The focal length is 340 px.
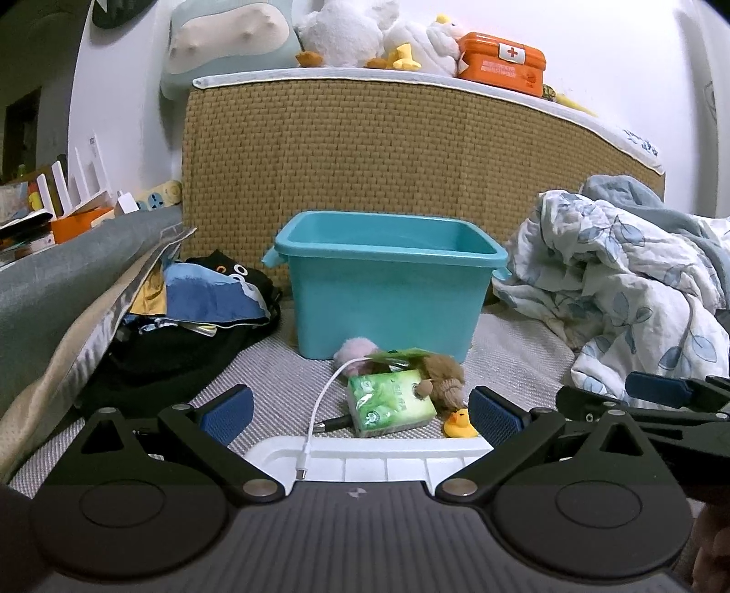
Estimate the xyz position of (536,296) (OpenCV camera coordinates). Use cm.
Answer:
(28.4, -1.4, 50.0)

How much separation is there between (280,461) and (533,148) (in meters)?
0.70

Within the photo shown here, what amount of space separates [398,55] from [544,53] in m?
0.46

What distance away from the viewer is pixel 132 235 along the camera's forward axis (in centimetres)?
42.1

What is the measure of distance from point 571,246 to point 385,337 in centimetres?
29.3

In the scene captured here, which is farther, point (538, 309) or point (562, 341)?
point (538, 309)

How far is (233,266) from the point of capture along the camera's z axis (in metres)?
0.54

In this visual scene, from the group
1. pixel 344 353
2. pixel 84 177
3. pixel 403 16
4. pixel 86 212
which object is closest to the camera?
pixel 344 353

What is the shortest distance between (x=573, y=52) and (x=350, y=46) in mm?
662

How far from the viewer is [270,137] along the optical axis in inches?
21.98

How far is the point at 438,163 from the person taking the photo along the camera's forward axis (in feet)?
1.94

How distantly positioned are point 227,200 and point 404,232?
341mm

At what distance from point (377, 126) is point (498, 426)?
1.938ft

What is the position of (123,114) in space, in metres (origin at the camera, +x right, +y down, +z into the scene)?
(-0.516, -0.416, 0.519)

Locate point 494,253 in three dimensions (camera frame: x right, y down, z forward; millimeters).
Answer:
(149, -58, 356)

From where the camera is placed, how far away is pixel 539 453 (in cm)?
7.1

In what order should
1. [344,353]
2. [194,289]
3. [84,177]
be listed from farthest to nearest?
[84,177], [194,289], [344,353]

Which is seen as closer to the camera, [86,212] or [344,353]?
[344,353]

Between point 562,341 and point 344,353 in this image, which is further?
point 562,341

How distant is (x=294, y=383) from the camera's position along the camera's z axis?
15.00 inches

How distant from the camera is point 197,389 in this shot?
34.2cm

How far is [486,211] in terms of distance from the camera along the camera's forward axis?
0.62 m

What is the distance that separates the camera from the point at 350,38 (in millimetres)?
551
